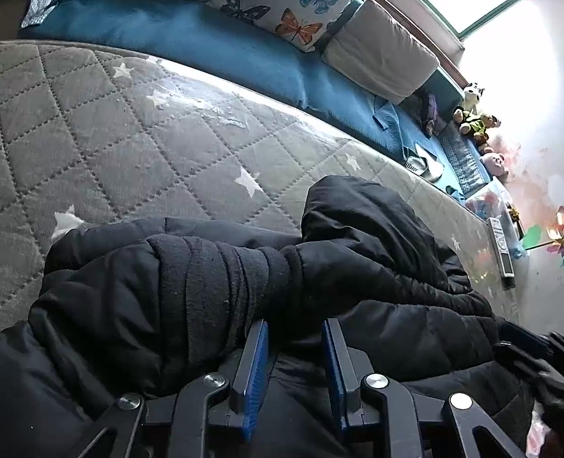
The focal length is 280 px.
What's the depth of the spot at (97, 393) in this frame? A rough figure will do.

4 in

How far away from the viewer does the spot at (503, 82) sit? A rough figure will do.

64 in

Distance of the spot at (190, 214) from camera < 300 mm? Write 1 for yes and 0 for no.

1

